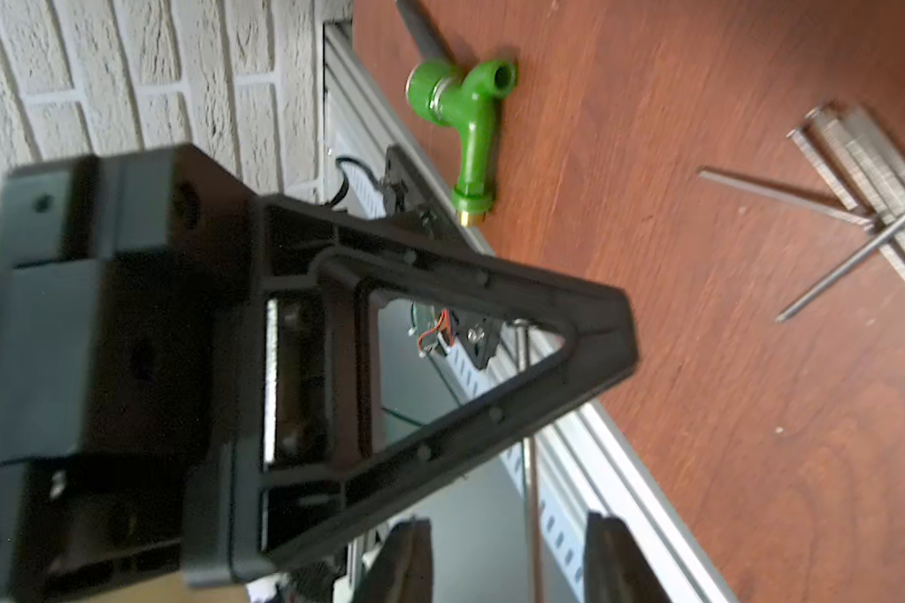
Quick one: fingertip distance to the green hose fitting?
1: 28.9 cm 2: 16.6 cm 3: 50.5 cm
1: 28.9 cm
